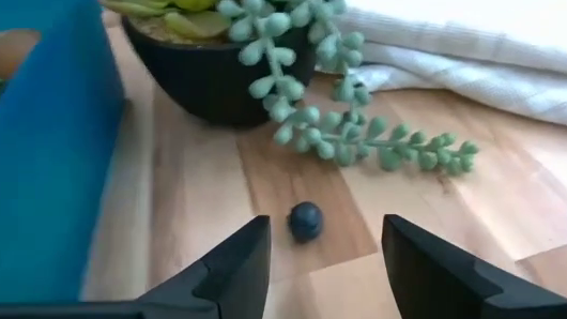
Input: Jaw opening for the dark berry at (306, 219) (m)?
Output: 0.014 m, roughly.
